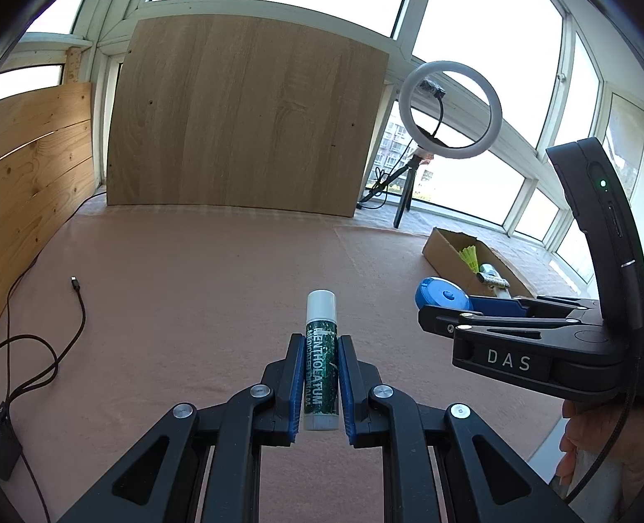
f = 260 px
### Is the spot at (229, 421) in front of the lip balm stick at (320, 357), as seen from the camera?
yep

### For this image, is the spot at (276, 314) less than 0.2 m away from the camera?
nope

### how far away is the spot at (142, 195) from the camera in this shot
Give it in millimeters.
403 mm

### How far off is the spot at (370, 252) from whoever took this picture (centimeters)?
46.4 cm

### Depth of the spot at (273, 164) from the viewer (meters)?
0.472 m

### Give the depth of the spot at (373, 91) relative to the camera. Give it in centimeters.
45.8 cm

